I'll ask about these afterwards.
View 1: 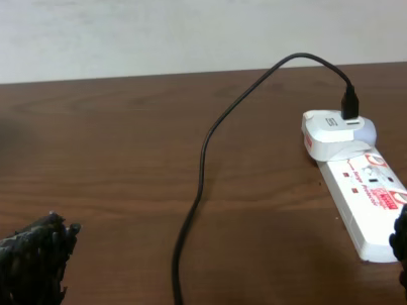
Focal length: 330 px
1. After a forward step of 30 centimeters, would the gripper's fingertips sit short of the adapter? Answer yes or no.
no
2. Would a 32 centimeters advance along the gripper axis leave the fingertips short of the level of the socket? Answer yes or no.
no
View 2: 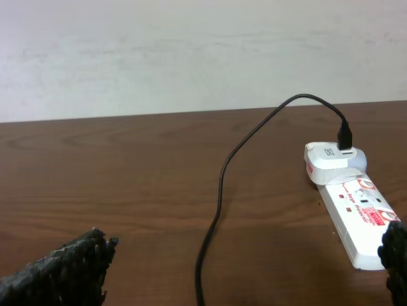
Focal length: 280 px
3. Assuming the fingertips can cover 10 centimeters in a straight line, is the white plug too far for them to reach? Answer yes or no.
yes
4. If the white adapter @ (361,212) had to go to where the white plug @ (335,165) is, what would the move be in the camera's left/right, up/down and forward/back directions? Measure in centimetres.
left: 1.6 / up: 4.8 / forward: 3.6
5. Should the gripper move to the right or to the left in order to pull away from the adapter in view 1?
left
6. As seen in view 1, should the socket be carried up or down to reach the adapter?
up
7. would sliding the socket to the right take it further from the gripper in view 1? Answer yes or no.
yes
